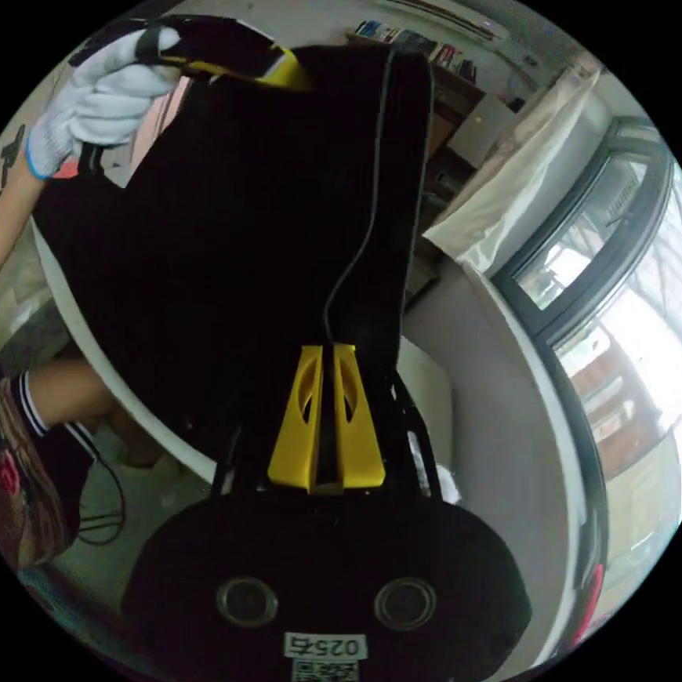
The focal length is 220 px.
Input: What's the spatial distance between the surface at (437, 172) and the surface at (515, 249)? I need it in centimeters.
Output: 76.1 centimeters.
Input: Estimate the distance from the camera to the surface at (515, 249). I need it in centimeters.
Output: 117.4 centimeters.
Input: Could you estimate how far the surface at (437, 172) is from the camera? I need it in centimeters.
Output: 122.5 centimeters.
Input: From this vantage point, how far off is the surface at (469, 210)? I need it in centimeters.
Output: 83.7 centimeters.
